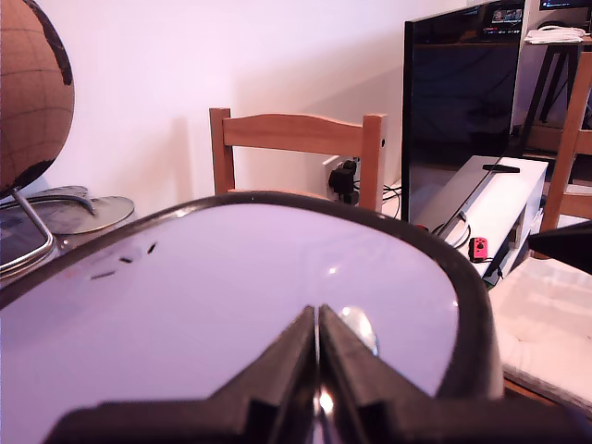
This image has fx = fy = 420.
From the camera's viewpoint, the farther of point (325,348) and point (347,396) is point (325,348).
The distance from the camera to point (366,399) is 78 millimetres.
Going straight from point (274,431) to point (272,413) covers 3 millimetres.
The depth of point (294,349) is 101 millimetres.
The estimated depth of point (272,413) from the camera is 71 millimetres.
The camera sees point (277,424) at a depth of 73 millimetres.
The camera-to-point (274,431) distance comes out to 71 millimetres.
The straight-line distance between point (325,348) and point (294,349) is 11 millimetres.
